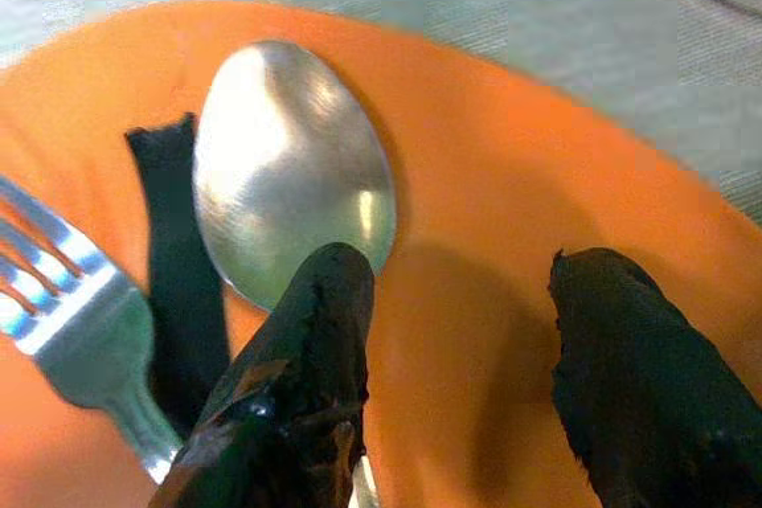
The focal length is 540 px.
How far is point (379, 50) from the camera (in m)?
0.13
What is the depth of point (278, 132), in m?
0.12
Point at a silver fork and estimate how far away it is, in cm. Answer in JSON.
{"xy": [86, 336], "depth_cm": 11.2}
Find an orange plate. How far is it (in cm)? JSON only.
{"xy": [512, 173], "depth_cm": 11.5}
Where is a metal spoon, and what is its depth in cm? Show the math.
Position in the image: (293, 173)
Endpoints: (195, 199), (376, 136)
Size in pixels = sqrt((376 - 195)^2 + (199 - 136)^2) = 192 px
Physical size: about 4.3 cm
Depth = focal length * physical size / size in pixels = 540 * 4.3 / 192 = 12.1 cm
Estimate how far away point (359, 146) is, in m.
0.12
